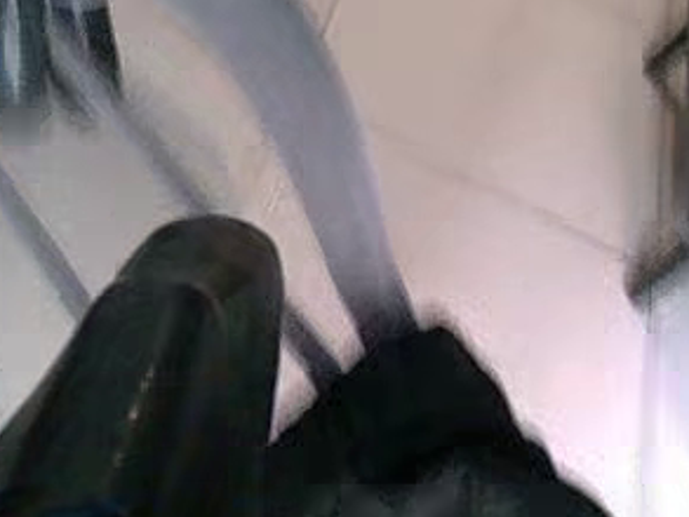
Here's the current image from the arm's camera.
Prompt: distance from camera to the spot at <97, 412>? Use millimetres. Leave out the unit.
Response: 66

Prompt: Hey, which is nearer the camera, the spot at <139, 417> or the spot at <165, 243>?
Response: spot at <139, 417>

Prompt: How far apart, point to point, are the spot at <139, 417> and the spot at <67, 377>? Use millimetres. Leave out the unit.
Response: 8

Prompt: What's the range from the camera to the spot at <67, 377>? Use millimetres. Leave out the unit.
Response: 69

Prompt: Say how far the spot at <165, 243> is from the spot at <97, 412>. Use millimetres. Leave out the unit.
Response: 28

